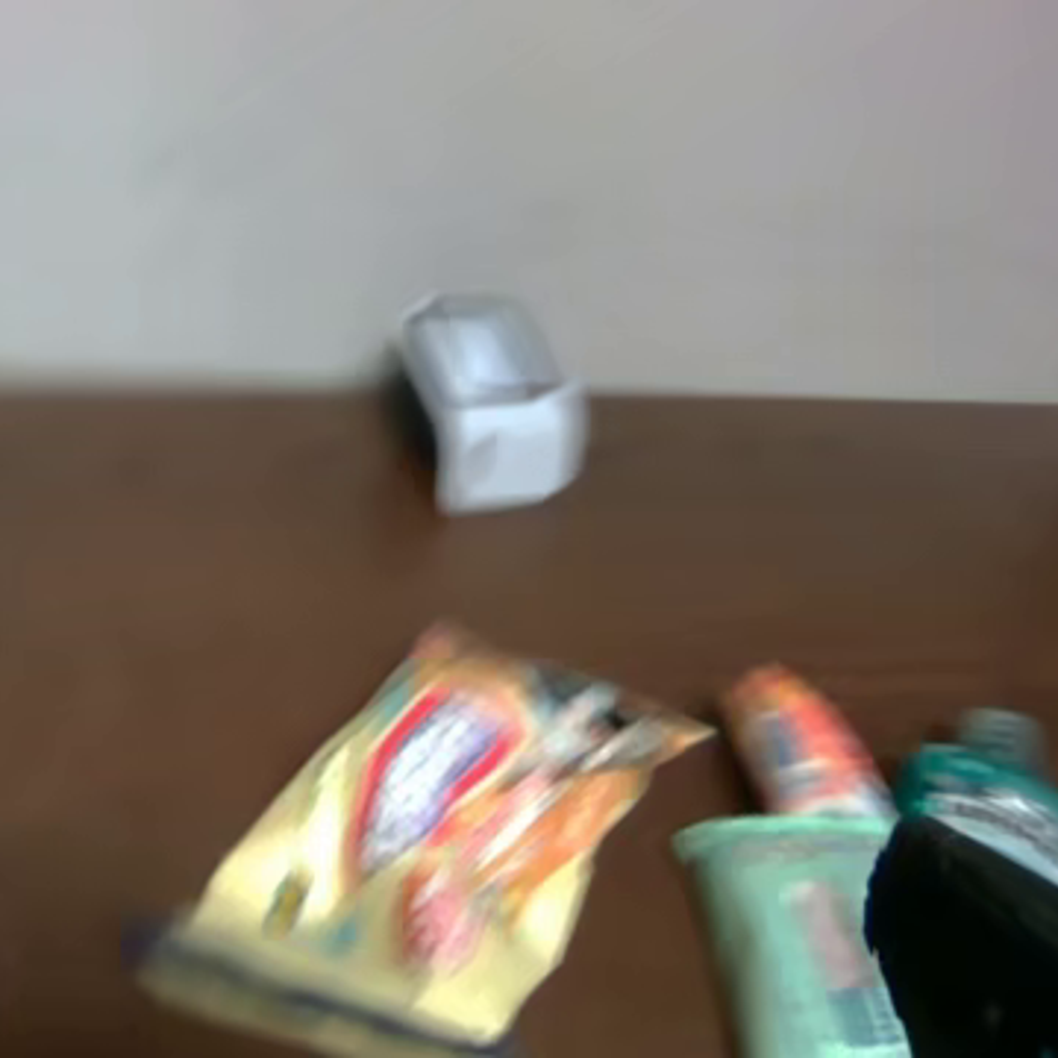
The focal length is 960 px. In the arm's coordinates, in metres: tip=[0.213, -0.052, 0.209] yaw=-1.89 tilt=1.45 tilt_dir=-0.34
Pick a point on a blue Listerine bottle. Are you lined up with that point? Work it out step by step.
Blue Listerine bottle: at (974, 783)
Going straight down, the gripper lands: below the picture
Offset right in the picture ≈ 0.279 m
Offset up in the picture ≈ 0.217 m
Picture right, in the arm's axes = (cos(yaw), sin(yaw)) = (cos(-1.89), sin(-1.89)) = (-0.314, -0.949)
Picture up, in the arm's axes = (-sin(yaw), cos(yaw)) = (0.949, -0.314)
Move = offset right × picture right + offset up × picture up = 0.279 × (-0.314, -0.949) + 0.217 × (0.949, -0.314) = (0.118, -0.333) m
Target = tip + move = (0.213, -0.052) + (0.118, -0.333) = (0.331, -0.385) m
Distance to move = √(0.118² + (-0.333)²) = 0.353 m
Lined up (within 0.02 m)? 0.353 ≥ 0.02, so no
